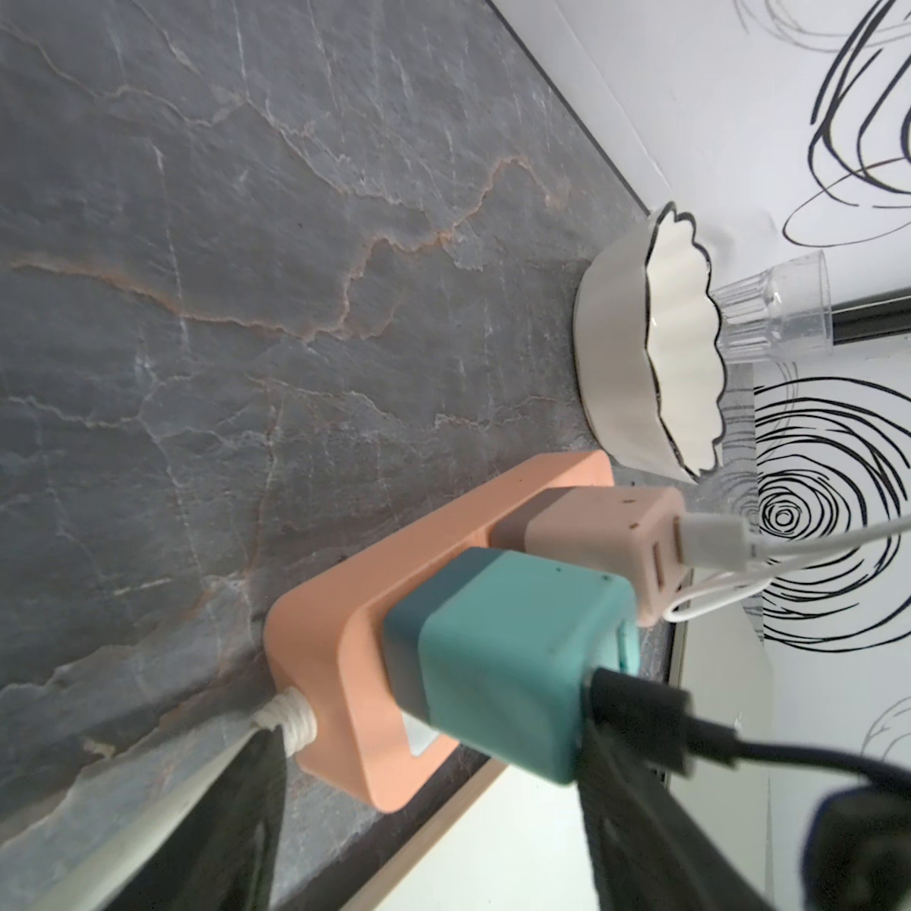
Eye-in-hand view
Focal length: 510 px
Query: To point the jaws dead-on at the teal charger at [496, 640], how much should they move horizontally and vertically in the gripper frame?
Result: right by 13 millimeters and up by 14 millimeters
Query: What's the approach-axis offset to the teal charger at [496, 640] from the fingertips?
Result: 12 millimeters
